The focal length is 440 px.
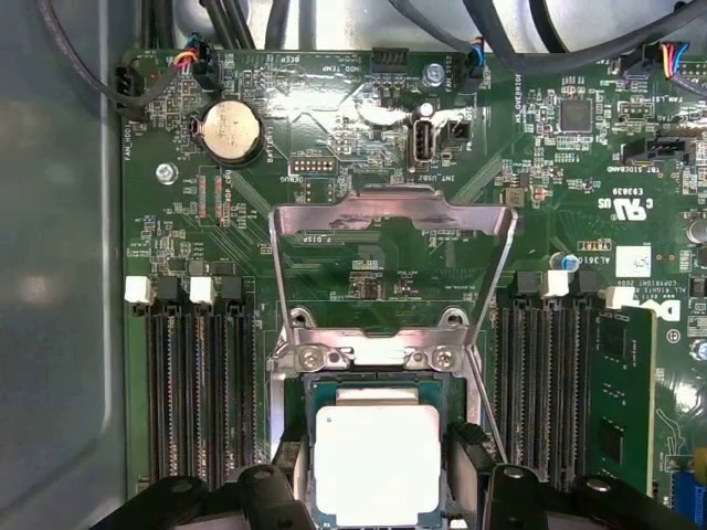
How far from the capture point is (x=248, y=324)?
157mm

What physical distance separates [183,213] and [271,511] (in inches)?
4.21

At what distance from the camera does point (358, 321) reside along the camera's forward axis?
6.28 inches

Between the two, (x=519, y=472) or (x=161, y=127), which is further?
(x=161, y=127)

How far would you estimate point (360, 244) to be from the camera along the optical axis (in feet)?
0.522

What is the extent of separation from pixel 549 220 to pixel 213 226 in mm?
123

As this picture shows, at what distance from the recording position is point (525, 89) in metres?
0.159

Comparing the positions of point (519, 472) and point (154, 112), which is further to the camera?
point (154, 112)

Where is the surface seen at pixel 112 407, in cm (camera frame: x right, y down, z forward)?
(-8.5, 4.8, 15.3)

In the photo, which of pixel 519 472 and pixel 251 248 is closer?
pixel 519 472

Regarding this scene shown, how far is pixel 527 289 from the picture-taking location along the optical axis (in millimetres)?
142

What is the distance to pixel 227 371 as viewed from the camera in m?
0.157

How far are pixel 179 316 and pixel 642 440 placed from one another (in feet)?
0.508

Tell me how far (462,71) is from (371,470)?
0.143 m

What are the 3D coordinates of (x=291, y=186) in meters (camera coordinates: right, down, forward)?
(-0.022, -0.031, 0.158)

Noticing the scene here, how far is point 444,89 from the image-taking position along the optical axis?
0.158m

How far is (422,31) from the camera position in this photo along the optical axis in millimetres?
170

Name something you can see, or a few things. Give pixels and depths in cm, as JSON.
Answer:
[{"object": "socket", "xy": [376, 381], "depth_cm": 15.5}, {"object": "cpu", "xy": [377, 459], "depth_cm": 15.0}]
